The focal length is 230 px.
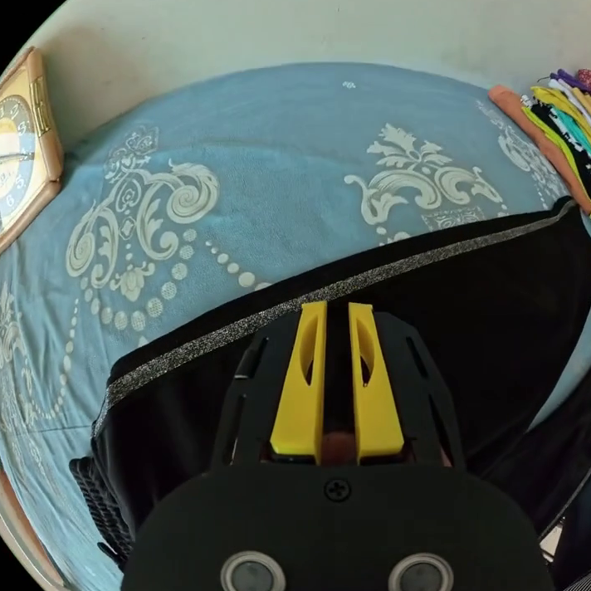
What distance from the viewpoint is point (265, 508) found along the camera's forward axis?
0.041 m

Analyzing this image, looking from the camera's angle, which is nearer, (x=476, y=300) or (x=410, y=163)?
(x=476, y=300)

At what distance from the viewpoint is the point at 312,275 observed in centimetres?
22.1

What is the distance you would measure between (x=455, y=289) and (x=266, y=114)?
0.353 m

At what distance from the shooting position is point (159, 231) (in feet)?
0.800

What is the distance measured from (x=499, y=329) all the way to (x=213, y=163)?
1.298ft

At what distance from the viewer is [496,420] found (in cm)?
16.0

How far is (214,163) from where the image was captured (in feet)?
0.879

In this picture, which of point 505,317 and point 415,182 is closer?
point 505,317

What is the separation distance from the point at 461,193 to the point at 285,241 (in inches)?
9.91

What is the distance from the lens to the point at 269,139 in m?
0.277

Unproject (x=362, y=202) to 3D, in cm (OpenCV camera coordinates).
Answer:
(7.2, -10.7, 24.6)

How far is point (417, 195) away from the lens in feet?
0.821

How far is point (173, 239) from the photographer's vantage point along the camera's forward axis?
0.240 m

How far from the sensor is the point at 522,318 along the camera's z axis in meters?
0.192

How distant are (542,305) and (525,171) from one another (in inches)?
12.54

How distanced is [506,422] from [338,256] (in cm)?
26.1

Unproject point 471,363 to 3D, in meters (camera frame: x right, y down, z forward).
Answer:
(0.173, 0.066, 0.183)

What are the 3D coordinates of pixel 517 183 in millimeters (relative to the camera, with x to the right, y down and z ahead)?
(386, -218, 269)

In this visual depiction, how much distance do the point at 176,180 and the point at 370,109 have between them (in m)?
0.311
